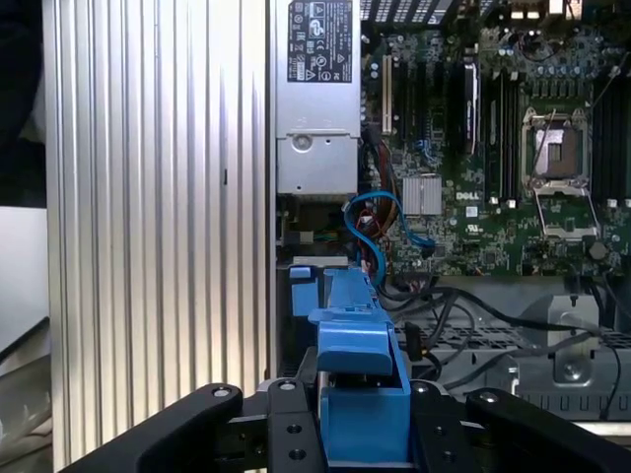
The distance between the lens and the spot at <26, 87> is 22.1 in.
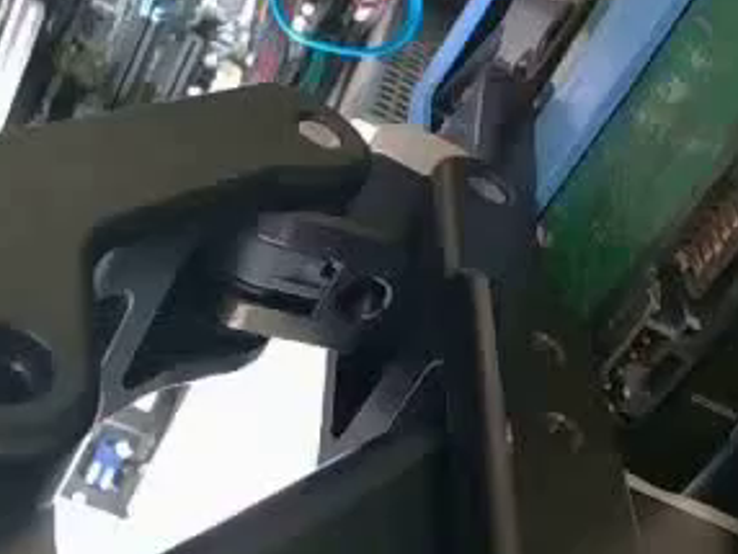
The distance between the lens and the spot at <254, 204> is 3.9 in.
